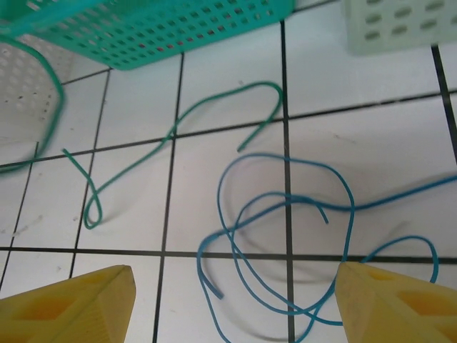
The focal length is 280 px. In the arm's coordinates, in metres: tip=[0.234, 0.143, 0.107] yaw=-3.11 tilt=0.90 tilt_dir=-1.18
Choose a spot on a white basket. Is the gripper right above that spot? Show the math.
White basket: at (381, 25)
Going straight down, the gripper lands at: (297, 278)
Error right in the image ≈ 0.073 m
Error up in the image ≈ 0.143 m
Image right, in the arm's axes = (cos(yaw), sin(yaw)) = (cos(-3.11), sin(-3.11)) = (-1.000, -0.032)
Image up, in the arm's axes = (-sin(yaw), cos(yaw)) = (0.032, -1.000)
Move = error right × image right + error up × image up = 0.073 × (-1.000, -0.032) + 0.143 × (0.032, -1.000) = (-0.068, -0.145) m
Target = tip + move = (0.234, 0.143) + (-0.068, -0.145) = (0.166, -0.002) m
Distance to move = √((-0.068)² + (-0.145)²) = 0.160 m
Lined up (within 0.02 m)? 0.160 ≥ 0.02, so no
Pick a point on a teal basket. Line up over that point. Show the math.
Teal basket: at (126, 35)
Going straight down, the gripper lands at: (297, 278)
Error right in the image ≈ -0.112 m
Error up in the image ≈ 0.193 m
Image right, in the arm's axes = (cos(yaw), sin(yaw)) = (cos(-3.11), sin(-3.11)) = (-1.000, -0.032)
Image up, in the arm's axes = (-sin(yaw), cos(yaw)) = (0.032, -1.000)
Move = error right × image right + error up × image up = -0.112 × (-1.000, -0.032) + 0.193 × (0.032, -1.000) = (0.118, -0.189) m
Target = tip + move = (0.234, 0.143) + (0.118, -0.189) = (0.352, -0.046) m
Distance to move = √(0.118² + (-0.189)²) = 0.223 m
Lined up before the move (within 0.02 m)? 0.223 ≥ 0.02, so no
